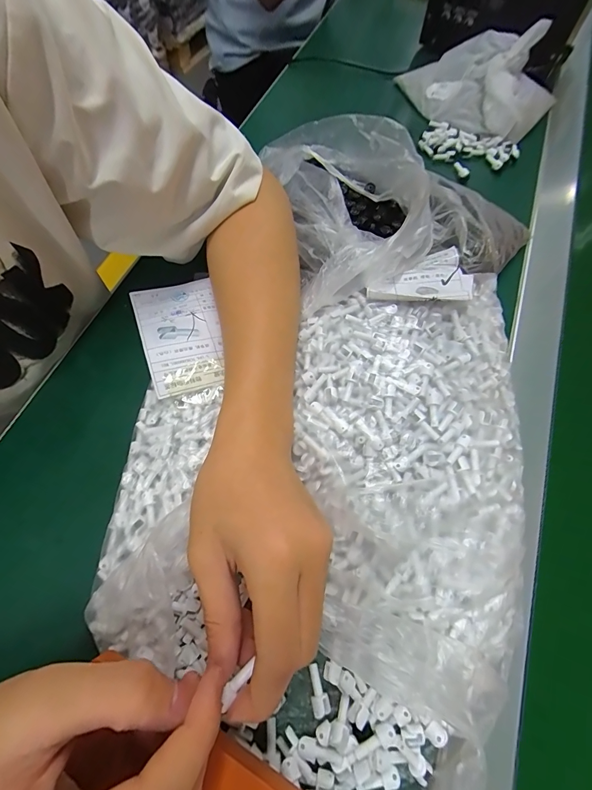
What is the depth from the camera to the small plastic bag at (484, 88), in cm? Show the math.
Opposite edges: (401, 90), (549, 92)
Real span parallel to the image plane ~ 18.3 cm
Span in pixels = sqrt((549 - 401)**2 + (92 - 90)**2) = 148 px
Focal length ~ 340 px
Depth = focal length * real span / span in pixels = 340 * 18.3 / 148 = 42.0 cm
